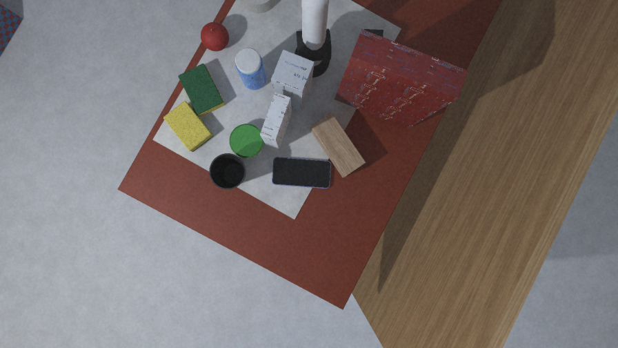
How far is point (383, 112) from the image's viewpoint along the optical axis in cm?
95.3

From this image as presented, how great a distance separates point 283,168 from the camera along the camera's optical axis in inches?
38.52

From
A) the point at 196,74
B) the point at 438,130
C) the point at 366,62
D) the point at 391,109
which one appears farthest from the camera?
the point at 438,130

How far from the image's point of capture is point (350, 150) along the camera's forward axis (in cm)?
94.3

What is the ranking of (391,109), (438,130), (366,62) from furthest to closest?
(438,130) → (391,109) → (366,62)

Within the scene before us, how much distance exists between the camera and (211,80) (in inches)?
37.80

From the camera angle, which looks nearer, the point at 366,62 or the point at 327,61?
the point at 366,62

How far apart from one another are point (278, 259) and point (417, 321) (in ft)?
1.197

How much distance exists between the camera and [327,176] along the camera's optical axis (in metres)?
0.981

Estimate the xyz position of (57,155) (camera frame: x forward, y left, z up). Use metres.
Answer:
(1.653, 1.069, 0.078)

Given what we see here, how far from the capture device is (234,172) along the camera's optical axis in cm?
97.8

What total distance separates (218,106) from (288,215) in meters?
0.323

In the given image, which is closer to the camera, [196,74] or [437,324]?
[437,324]

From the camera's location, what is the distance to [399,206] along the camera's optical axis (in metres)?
1.334

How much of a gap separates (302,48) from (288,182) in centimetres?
32.2

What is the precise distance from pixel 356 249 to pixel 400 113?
1.159ft

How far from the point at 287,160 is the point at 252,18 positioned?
379 millimetres

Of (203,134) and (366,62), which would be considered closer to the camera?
(366,62)

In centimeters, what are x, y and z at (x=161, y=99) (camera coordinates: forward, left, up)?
(168.2, 63.7, 32.4)

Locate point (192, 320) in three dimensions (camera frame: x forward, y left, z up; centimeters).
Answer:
(163.3, 49.1, -61.5)

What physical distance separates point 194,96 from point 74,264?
1128 millimetres

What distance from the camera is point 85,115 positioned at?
1.667 metres

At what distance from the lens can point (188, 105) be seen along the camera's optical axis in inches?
37.62
